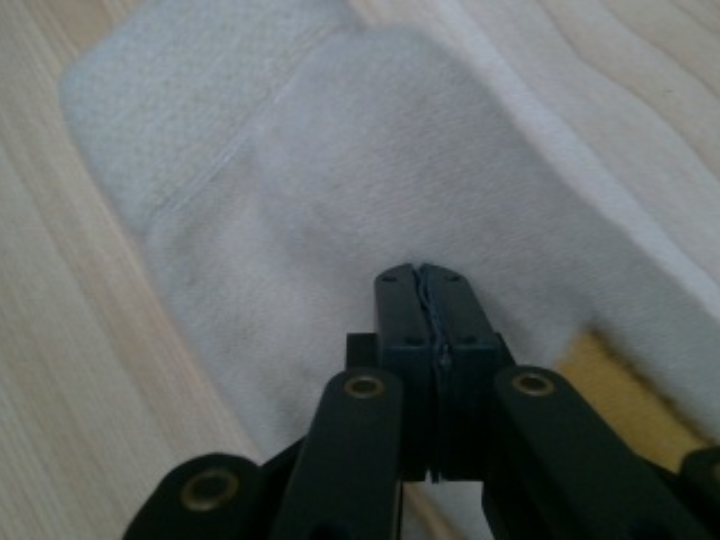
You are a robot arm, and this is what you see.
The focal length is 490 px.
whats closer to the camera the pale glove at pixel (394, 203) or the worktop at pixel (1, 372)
pale glove
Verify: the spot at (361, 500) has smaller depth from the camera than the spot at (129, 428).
yes
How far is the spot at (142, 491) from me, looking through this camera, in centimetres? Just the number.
12.6
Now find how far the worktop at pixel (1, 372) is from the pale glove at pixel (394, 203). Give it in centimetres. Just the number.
11.8
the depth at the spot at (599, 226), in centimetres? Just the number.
12.1
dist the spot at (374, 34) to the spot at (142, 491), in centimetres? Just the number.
12.7
